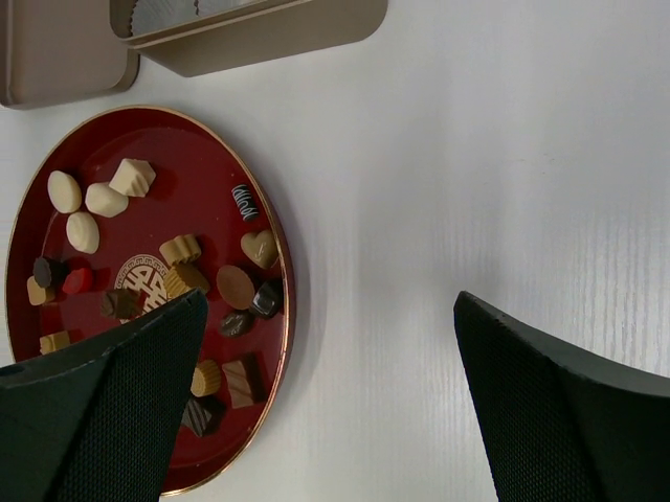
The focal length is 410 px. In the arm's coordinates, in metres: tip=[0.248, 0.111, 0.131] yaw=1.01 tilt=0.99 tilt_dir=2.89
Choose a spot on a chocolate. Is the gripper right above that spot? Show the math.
Chocolate: at (203, 412)
Spot straight below the gripper: (409, 287)
Offset right in the image: about -0.147 m
Offset up in the image: about -0.093 m
Image right, in the arm's axes = (cos(yaw), sin(yaw)) = (cos(1.01), sin(1.01)) = (0.532, 0.847)
Image up, in the arm's axes = (-sin(yaw), cos(yaw)) = (-0.847, 0.532)
Move = offset right * image right + offset up * image up = -0.147 * (0.532, 0.847) + (-0.093) * (-0.847, 0.532) = (0.001, -0.174) m
Target = tip + move = (0.248, 0.111) + (0.001, -0.174) = (0.249, -0.063) m
Length of the move = sqrt(0.001^2 + (-0.174)^2) = 0.174 m
Lined up (within 0.02 m)? 0.174 >= 0.02, so no
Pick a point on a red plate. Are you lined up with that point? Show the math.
Red plate: at (190, 199)
Spot straight below the gripper: (409, 287)
Offset right in the image: about -0.172 m
Offset up in the image: about 0.065 m
Image right, in the arm's axes = (cos(yaw), sin(yaw)) = (cos(1.01), sin(1.01)) = (0.532, 0.847)
Image up, in the arm's axes = (-sin(yaw), cos(yaw)) = (-0.847, 0.532)
Move = offset right * image right + offset up * image up = -0.172 * (0.532, 0.847) + 0.065 * (-0.847, 0.532) = (-0.147, -0.111) m
Target = tip + move = (0.248, 0.111) + (-0.147, -0.111) = (0.101, 0.000) m
Length of the move = sqrt((-0.147)^2 + (-0.111)^2) = 0.184 m
Lined up (within 0.02 m)? 0.184 >= 0.02, so no
